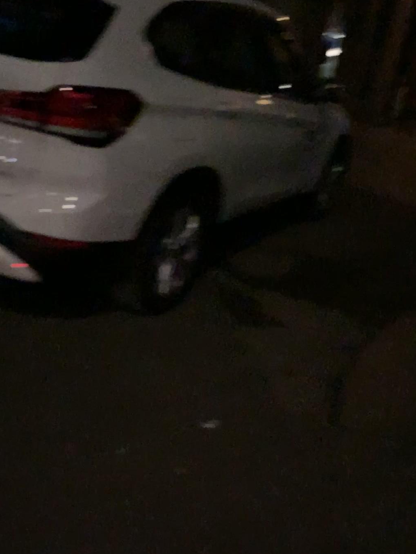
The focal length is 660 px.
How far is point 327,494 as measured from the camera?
7.11ft

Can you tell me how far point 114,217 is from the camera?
259 centimetres

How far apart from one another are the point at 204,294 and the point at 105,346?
0.87 metres

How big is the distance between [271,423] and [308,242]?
239cm

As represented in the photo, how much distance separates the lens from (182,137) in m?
2.80

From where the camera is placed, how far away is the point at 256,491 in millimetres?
2111

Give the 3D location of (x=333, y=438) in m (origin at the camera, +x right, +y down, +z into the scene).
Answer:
(0.47, 0.61, 2.47)

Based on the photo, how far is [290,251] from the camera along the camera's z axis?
14.5 feet

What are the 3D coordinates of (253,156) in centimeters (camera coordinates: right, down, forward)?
(24, -63, 342)

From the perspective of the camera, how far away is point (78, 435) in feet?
7.21

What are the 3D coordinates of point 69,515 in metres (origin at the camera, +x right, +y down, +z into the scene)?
(-0.39, 0.67, 1.86)

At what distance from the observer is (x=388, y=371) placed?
10.1ft

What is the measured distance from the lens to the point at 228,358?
291cm

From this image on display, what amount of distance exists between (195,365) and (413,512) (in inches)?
41.8

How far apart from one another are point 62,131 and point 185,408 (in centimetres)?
114

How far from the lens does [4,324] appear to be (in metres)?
2.79
